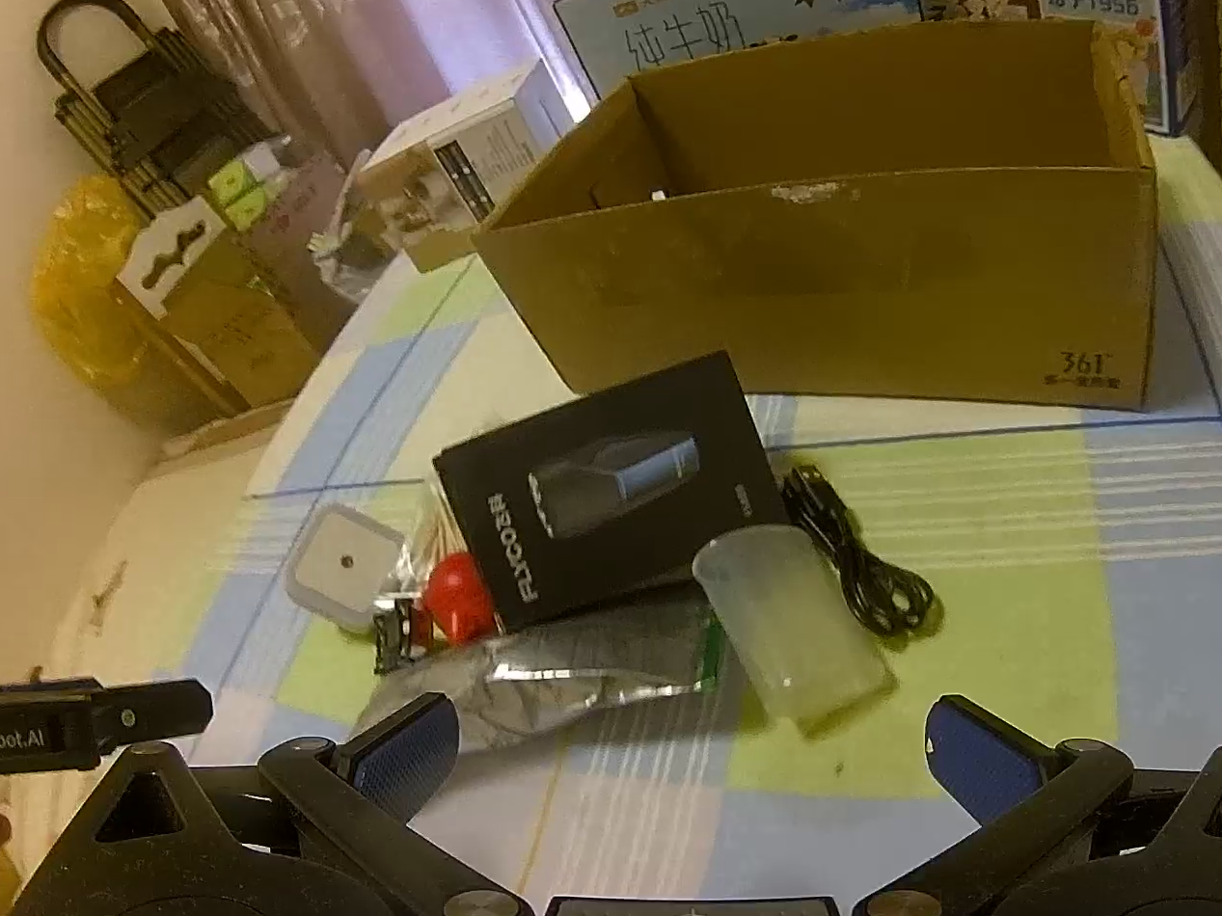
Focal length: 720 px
Q: If the toppled plastic cup must end up exactly halfway across the photo, which way does it travel, left or right?
A: left
Q: On a crowded shelf, which would be harder to squeeze into a gap, the toppled plastic cup or the cardboard box at x=964, y=241?
A: the cardboard box
Q: Which one could be packed into the other's tight-fitting case, the toppled plastic cup or the cardboard box at x=964, y=241?
A: the toppled plastic cup
